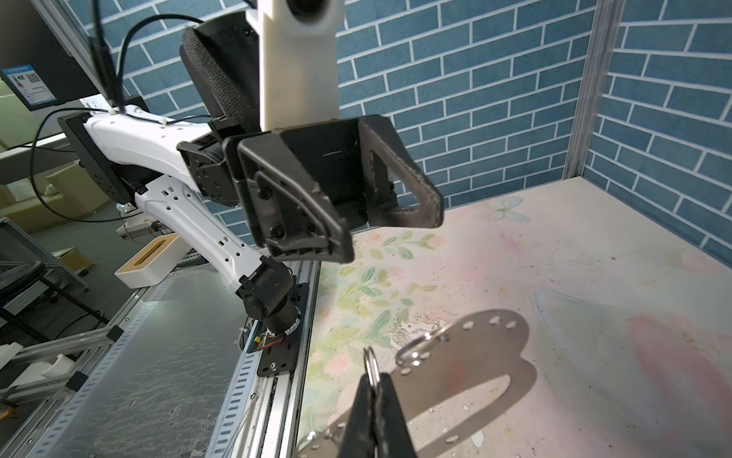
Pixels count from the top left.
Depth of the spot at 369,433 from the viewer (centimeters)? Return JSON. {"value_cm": 6.7}
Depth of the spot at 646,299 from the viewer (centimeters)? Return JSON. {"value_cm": 40.3}
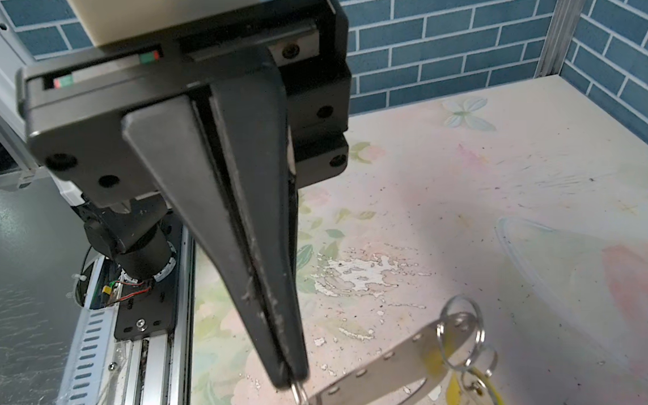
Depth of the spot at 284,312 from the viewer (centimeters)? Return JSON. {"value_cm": 9.3}
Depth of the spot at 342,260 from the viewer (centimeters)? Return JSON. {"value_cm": 50.2}
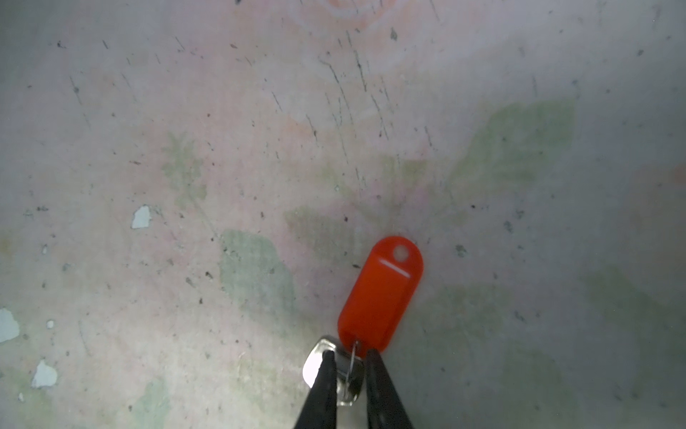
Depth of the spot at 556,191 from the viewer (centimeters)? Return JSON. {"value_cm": 9.1}
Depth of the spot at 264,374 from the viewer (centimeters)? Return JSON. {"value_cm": 10.6}
